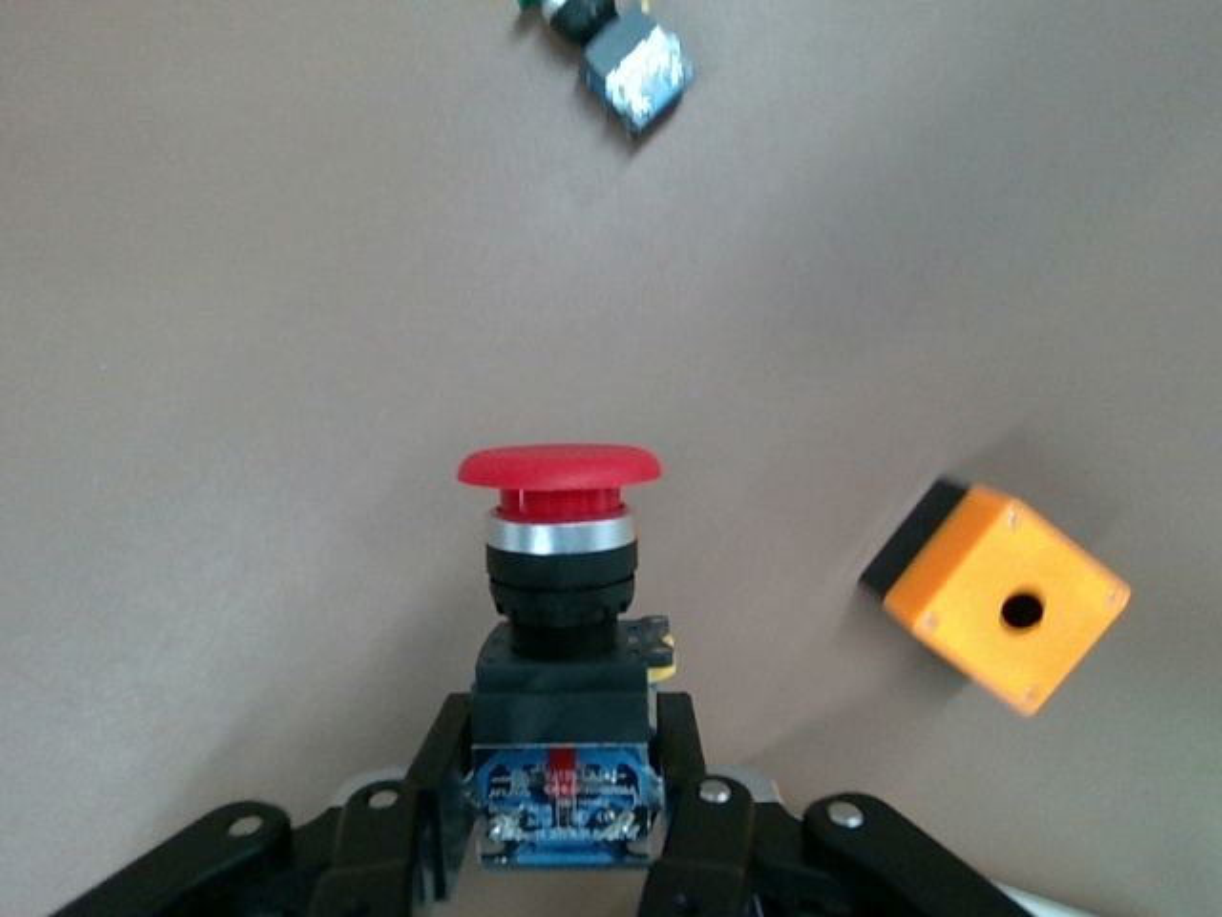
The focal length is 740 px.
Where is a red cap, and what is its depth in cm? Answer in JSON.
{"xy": [548, 482], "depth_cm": 14.0}
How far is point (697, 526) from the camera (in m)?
0.382
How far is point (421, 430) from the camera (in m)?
0.363
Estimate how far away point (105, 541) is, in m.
0.359
